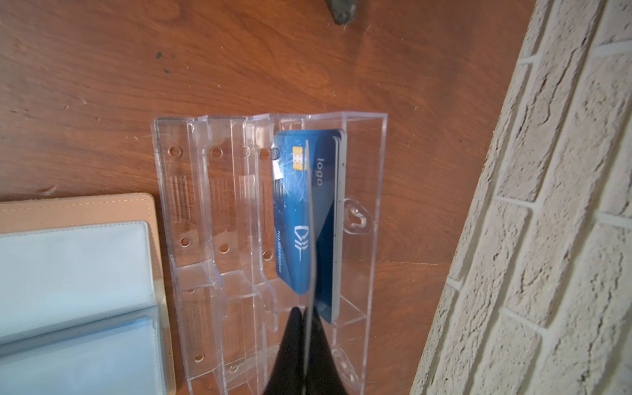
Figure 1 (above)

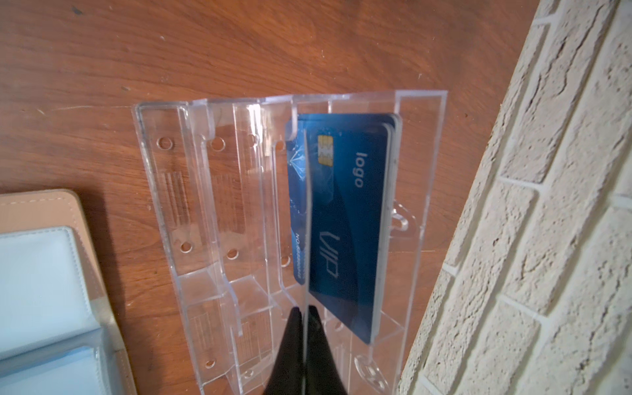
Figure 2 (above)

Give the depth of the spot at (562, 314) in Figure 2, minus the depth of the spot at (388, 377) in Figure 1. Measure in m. -0.108 m
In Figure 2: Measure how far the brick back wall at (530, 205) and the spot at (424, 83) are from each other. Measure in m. approx. 0.182 m
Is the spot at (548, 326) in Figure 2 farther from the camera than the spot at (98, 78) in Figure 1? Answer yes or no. yes
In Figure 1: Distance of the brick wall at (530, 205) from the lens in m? approx. 0.268 m
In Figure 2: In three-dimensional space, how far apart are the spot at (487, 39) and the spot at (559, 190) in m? approx. 0.164 m
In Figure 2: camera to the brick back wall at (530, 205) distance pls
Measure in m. approx. 0.247 m
